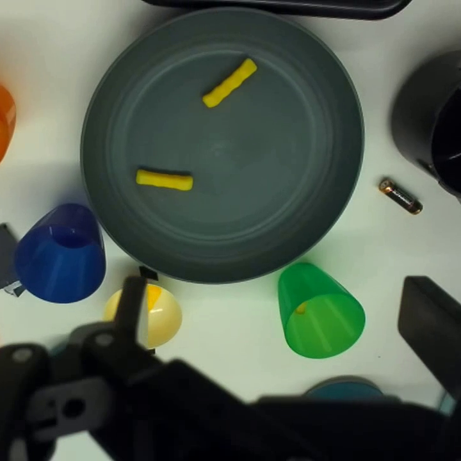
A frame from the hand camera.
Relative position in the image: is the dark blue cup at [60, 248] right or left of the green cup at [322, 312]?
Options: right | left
left
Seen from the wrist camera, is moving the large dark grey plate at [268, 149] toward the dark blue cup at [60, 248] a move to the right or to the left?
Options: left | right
left
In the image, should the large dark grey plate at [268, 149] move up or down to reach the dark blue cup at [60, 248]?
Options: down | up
down
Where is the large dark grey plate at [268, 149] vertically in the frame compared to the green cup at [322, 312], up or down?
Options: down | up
up
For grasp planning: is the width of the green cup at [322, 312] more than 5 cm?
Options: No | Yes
Yes
